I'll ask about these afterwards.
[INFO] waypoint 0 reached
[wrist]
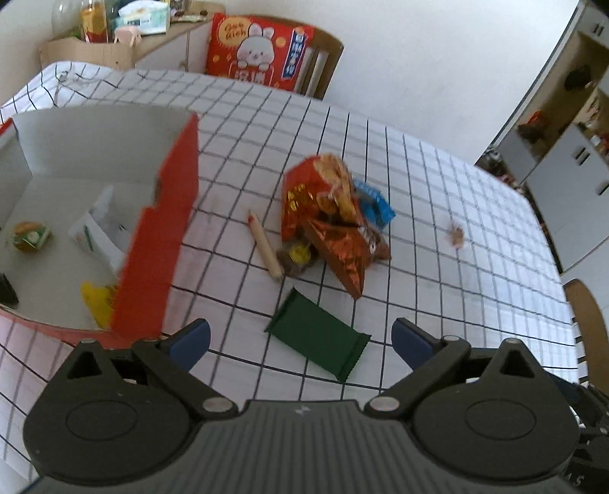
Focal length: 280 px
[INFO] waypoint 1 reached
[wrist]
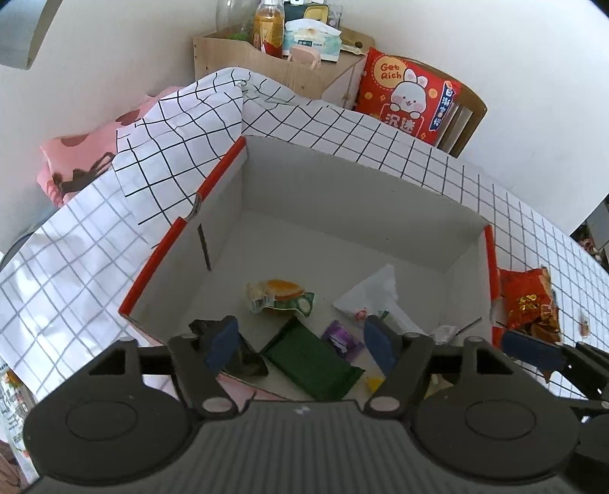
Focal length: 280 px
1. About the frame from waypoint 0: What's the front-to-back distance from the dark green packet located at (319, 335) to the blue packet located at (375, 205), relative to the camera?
2.7in
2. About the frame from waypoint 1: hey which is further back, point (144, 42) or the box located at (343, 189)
point (144, 42)
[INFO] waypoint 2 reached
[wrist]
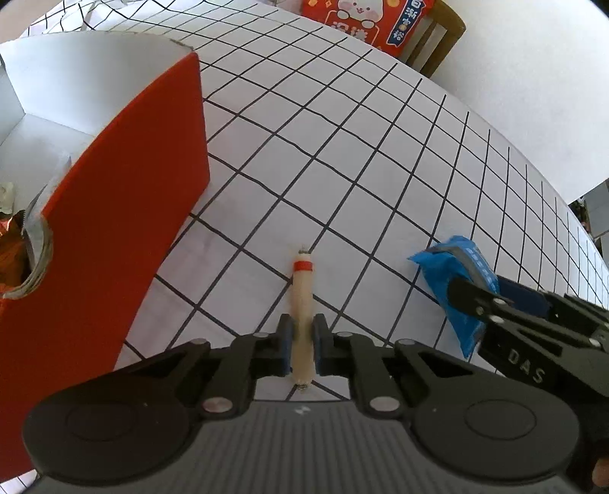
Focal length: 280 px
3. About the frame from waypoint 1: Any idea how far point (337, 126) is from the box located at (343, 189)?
10.3in
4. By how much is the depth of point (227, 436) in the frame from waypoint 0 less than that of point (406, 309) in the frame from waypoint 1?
9.9in
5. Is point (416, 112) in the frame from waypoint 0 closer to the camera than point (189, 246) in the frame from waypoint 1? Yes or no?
no
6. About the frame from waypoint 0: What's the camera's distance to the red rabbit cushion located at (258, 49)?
30.3in
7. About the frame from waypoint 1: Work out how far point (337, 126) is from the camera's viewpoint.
19.1in
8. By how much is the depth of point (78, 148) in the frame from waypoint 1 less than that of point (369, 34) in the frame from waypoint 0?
17.4in
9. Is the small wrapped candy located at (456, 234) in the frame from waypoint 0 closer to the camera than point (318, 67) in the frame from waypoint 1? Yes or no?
yes
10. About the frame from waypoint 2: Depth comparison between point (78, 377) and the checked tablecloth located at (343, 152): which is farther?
the checked tablecloth located at (343, 152)
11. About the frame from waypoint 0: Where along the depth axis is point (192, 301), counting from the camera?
9.6in
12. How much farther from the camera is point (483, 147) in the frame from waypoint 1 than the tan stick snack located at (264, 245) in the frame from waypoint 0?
26.0in
